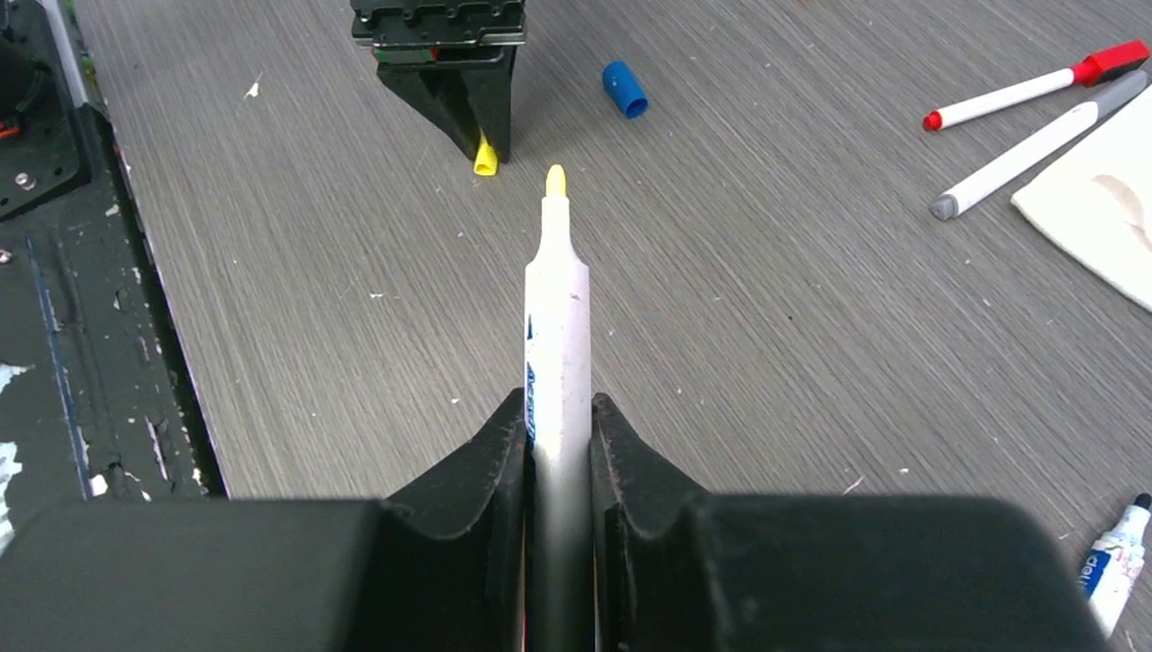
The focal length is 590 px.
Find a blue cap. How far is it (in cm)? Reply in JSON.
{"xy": [621, 84], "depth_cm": 32.8}
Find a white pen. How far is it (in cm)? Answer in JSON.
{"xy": [557, 318], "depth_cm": 10.9}
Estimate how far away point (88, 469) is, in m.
0.319
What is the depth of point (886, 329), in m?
0.276
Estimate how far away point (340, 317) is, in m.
0.326
